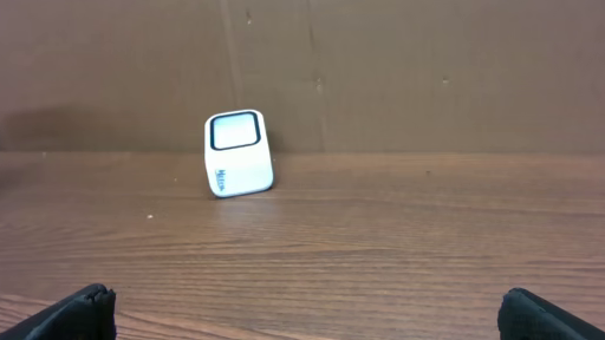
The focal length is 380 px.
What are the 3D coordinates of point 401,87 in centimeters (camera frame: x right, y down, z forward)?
(15.0, -12.5, 57.6)

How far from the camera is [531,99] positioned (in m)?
0.53

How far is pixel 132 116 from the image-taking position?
2.466ft

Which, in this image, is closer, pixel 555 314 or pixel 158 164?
pixel 555 314

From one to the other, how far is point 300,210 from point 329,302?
0.540 feet

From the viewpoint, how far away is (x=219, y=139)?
55.6 centimetres

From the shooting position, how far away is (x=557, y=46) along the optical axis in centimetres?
49.0

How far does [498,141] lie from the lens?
1.861 ft

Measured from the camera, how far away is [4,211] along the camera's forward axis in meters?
0.59

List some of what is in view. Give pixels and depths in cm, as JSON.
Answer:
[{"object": "brown cardboard wall", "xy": [415, 51], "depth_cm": 54.6}]

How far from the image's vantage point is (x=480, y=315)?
0.31 m

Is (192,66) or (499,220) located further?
(192,66)

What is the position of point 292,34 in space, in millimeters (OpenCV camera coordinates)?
(-15, -208, 588)

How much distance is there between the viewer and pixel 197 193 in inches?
22.57

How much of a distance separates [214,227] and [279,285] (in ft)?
0.48

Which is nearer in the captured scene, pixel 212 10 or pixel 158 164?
pixel 212 10

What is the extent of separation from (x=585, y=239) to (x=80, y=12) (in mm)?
822

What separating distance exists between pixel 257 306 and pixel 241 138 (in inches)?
10.48
